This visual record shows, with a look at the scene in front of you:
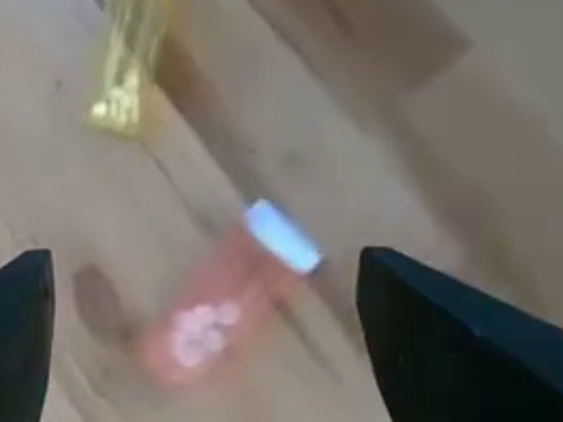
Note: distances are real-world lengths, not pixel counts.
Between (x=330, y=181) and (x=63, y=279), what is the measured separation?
10.3 cm

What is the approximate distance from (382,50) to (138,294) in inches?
4.61

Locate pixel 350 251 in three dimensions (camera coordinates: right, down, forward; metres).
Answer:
(0.020, 0.013, 0.232)

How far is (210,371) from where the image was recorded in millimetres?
237

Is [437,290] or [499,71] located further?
[499,71]

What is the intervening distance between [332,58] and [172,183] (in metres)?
0.069

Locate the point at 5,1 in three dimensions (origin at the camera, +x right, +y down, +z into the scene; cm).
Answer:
(-11.1, -8.4, 25.9)

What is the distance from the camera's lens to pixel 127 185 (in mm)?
246

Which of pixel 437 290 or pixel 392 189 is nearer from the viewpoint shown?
pixel 437 290

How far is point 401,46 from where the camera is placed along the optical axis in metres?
0.232

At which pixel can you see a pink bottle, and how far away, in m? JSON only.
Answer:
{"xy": [227, 292], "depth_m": 0.238}

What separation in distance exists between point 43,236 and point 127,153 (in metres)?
0.045

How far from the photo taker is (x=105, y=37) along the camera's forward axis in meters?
0.247

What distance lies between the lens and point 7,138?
256mm

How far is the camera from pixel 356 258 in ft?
0.759

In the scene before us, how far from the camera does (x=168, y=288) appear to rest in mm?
241

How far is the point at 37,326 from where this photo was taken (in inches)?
3.49

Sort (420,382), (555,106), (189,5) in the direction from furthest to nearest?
(189,5), (555,106), (420,382)

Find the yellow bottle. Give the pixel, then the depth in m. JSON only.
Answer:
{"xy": [133, 39], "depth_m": 0.243}
